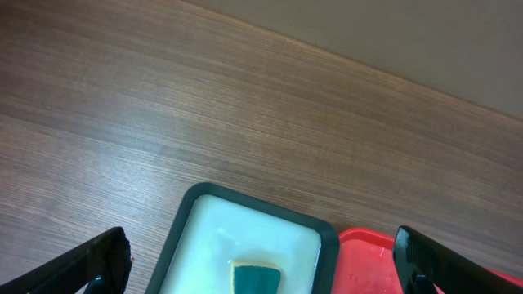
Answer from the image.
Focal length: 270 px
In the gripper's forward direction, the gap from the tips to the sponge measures thirteen centimetres.
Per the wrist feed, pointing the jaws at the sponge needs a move down.
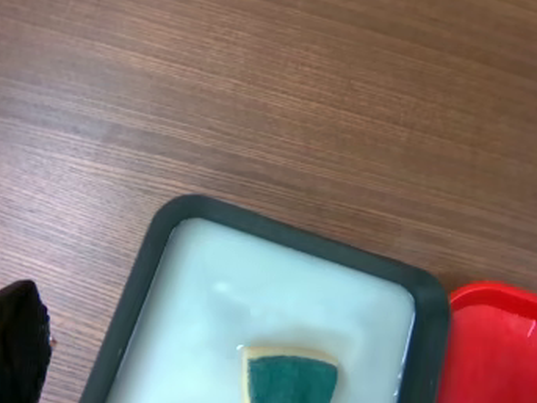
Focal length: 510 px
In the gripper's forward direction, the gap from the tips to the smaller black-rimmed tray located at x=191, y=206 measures twenty-one centimetres.
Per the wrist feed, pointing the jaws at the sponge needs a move down.
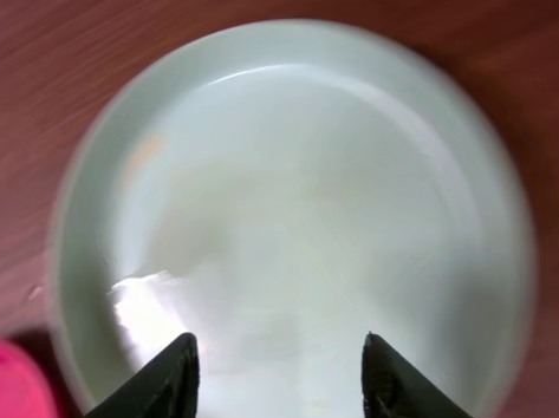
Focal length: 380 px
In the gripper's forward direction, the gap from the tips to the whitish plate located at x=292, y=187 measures eight centimetres.
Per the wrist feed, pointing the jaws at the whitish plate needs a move up.
